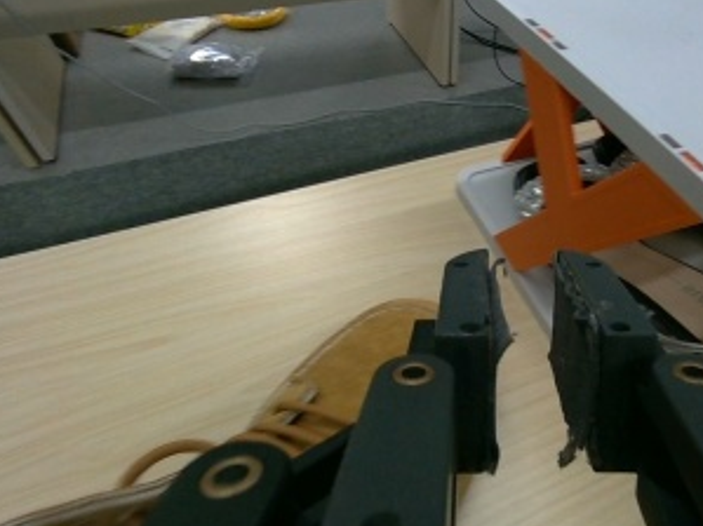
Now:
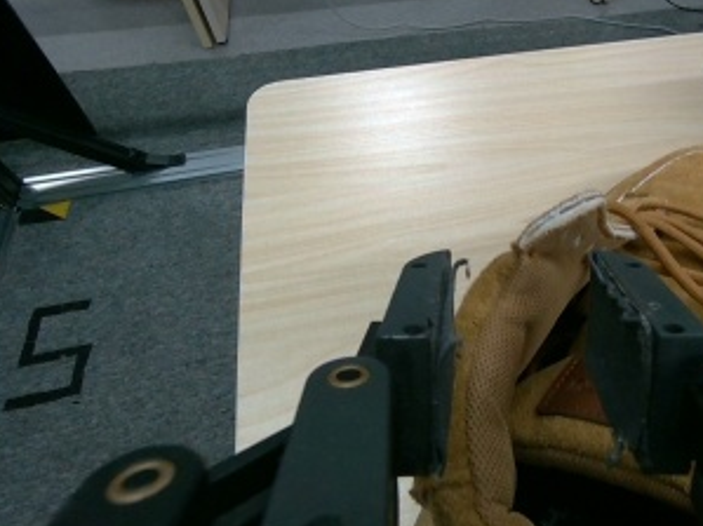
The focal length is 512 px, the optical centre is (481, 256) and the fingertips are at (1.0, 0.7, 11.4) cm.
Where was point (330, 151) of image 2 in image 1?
[41, 339]
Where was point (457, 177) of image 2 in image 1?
[178, 350]
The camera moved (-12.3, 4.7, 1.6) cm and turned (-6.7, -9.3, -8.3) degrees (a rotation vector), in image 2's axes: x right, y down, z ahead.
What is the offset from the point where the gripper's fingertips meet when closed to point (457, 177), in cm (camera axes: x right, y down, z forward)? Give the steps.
Match in image 1: (178, 350)
Lens distortion: small
Without the rotation = (178, 350) rotated by (6.7, 9.3, 8.3) degrees = (278, 249)
Shift in x = 278 − 457 = -179 px
Pixels from centre = 278 − 481 = -203 px
Depth = (focal length × move right − pixels from centre × move ahead) ÷ shift = (512 × (-12.3) − (-203) × 1.6) ÷ (-179) = (-6297.6 − (-324.8)) ÷ (-179) = -5972.8 ÷ (-179) = 33.4 cm
Right of the camera = (x − centre x) × depth ÷ focal length = (457 − 481) × 33.4 ÷ 512 = -1.6 cm
Down from the camera = (y − centre y) × depth ÷ focal length = (177 − 256) × 33.4 ÷ 512 = -5.2 cm
From the fingertips = (right, down, depth) − fingertips = (-1.6, -5.2, 33.4) − (1.0, 0.7, 11.4) = (-2.6, -5.9, 22.0) cm
Between the fingers? no
